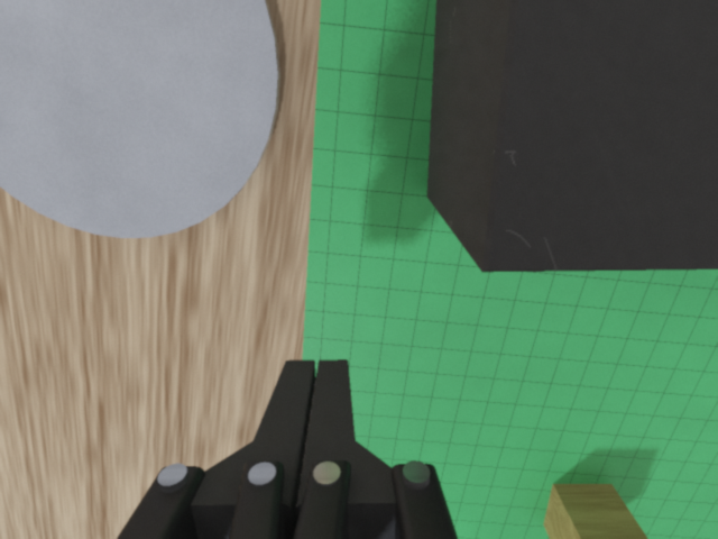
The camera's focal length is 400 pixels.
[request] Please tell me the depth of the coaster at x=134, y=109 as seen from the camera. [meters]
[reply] 0.117 meters
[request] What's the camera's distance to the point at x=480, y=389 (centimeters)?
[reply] 15.8 centimeters
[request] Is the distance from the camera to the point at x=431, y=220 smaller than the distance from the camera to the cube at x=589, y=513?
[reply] yep
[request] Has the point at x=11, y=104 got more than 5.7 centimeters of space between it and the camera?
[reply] yep
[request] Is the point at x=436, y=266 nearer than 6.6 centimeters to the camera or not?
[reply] nope
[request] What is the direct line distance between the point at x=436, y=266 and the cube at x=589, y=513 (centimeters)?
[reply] 12.2 centimeters
